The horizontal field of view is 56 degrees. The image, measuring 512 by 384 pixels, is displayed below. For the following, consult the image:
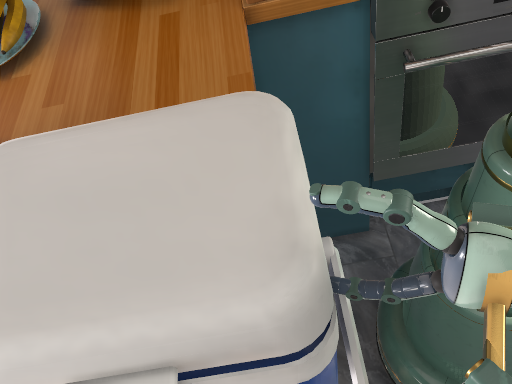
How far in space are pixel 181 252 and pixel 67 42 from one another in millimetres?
851

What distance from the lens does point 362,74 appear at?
112.6 cm

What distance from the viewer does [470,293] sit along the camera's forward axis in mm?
233

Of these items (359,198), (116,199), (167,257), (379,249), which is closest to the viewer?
(359,198)

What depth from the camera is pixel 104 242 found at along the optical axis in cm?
28.7

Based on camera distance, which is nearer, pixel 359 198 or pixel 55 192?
pixel 359 198

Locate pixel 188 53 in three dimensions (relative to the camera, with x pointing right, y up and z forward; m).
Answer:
(-0.122, 0.251, 0.875)

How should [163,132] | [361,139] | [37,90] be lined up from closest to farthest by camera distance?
[163,132] < [37,90] < [361,139]

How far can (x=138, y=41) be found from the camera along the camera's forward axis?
3.051ft

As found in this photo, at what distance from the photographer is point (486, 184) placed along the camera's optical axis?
2.525 ft

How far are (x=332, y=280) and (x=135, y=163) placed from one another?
15.2 centimetres

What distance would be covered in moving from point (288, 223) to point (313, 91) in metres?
0.925

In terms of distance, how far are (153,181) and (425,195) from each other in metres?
1.476

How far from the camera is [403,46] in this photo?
1058mm

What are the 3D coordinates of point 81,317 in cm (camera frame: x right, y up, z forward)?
(-9.2, -6.6, 25.5)

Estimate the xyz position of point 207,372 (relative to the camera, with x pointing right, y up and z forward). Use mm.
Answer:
(-29, -109, 293)

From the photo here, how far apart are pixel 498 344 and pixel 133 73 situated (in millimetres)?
784

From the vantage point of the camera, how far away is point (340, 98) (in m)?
1.177

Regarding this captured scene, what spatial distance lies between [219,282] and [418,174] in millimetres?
1300

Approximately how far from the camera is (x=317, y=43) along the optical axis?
104.9 cm

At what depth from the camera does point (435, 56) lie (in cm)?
102.9

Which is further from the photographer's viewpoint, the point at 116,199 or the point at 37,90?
the point at 37,90
